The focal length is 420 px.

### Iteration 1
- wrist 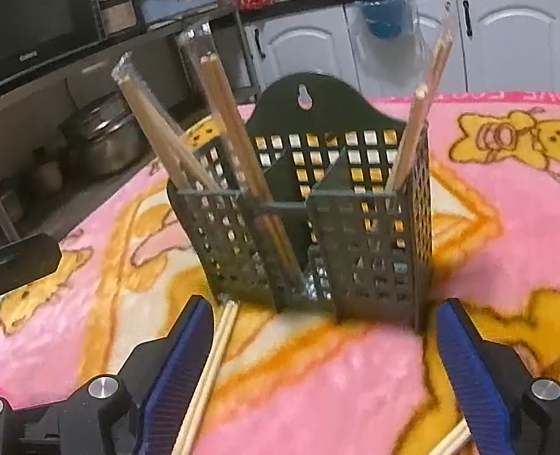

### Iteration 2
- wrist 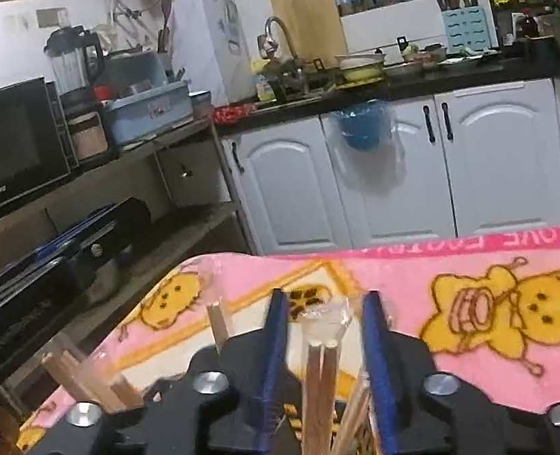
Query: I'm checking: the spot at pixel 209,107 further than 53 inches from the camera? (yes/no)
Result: yes
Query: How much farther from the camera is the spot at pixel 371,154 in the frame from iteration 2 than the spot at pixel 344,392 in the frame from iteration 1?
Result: 46.0 inches
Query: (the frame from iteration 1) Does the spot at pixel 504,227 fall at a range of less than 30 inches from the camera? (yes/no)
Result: yes
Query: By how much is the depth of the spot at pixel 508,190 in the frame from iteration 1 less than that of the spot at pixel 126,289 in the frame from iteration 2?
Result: 31.7 inches
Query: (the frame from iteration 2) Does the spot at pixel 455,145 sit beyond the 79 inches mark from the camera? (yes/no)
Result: no
